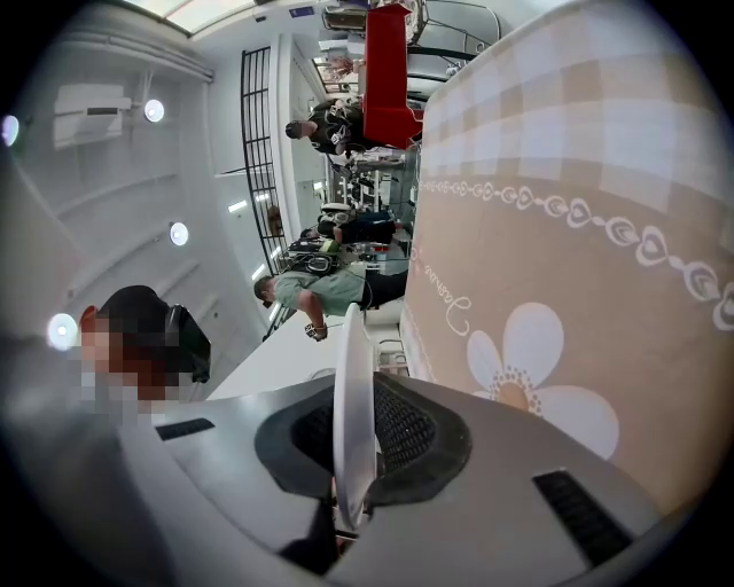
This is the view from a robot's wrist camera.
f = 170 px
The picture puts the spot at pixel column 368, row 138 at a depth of 115.8cm.
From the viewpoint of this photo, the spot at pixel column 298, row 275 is 118.5cm away.
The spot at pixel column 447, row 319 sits 25.4cm from the camera.
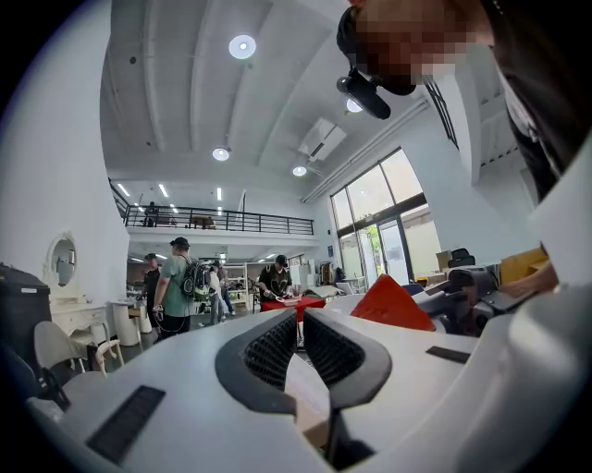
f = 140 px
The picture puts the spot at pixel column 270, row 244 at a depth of 537.6cm.
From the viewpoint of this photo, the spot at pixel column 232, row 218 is 523.3cm away.
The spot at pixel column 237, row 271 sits 515.7cm from the camera.
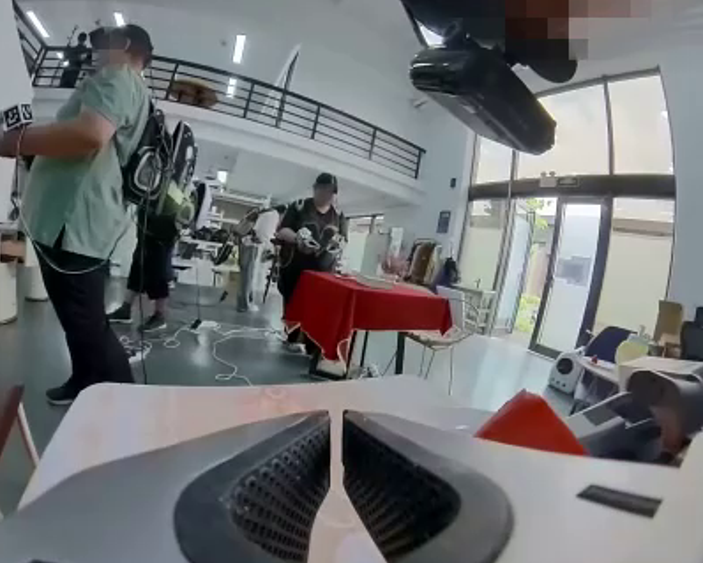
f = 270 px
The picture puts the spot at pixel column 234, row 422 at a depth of 32.0cm.
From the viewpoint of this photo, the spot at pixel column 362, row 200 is 657.7cm away.
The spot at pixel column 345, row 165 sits 476.2cm from the camera.
